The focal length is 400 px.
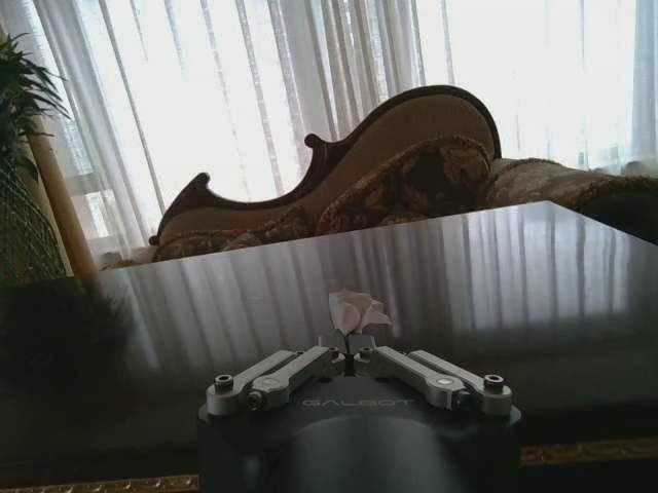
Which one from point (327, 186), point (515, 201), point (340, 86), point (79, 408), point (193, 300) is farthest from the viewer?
point (340, 86)

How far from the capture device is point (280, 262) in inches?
22.28

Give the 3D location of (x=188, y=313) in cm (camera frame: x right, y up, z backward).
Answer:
(-15.3, -7.4, -44.8)

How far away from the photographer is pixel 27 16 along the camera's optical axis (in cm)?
233.8

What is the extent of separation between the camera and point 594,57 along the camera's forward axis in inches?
86.09

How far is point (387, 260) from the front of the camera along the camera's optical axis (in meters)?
0.494

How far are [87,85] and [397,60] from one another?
186.1 cm

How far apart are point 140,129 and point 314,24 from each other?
1.216 meters

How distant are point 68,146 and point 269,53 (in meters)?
1.420

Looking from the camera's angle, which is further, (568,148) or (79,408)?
(568,148)

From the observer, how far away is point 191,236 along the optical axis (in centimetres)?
176.0

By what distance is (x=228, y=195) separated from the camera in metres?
2.520

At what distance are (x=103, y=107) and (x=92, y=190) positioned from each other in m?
0.540

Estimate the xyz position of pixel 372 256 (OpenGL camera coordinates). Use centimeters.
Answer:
(6.2, -1.0, -52.1)

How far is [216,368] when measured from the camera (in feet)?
1.064

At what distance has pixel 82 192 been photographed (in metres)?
2.618

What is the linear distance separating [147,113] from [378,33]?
144.6 centimetres

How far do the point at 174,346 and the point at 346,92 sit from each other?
7.260 ft

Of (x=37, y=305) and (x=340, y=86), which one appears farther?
(x=340, y=86)

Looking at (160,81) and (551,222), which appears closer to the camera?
(551,222)

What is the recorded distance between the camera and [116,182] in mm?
2575

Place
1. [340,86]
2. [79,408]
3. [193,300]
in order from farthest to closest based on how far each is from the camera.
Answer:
1. [340,86]
2. [193,300]
3. [79,408]

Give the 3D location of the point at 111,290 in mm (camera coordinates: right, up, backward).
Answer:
(-317, -63, -592)
